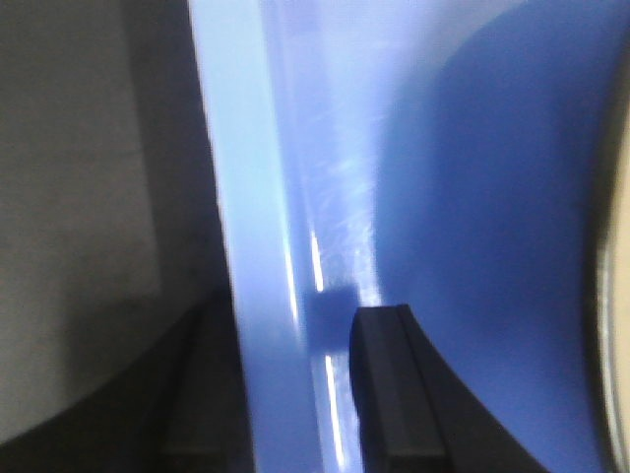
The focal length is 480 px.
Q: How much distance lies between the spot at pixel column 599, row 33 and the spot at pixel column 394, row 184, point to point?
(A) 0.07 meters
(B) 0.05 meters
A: (A) 0.07 meters
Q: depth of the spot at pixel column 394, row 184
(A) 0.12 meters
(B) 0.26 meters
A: (A) 0.12 meters
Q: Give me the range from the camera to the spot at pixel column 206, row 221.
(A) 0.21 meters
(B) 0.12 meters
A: (B) 0.12 meters
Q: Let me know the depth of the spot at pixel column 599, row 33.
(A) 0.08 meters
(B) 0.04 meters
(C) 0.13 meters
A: (C) 0.13 meters
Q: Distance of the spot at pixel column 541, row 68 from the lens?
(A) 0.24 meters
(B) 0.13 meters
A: (B) 0.13 meters
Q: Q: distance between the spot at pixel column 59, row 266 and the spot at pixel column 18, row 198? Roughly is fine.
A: 0.02 meters
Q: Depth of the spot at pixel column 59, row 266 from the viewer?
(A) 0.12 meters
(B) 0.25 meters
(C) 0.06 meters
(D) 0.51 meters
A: (A) 0.12 meters
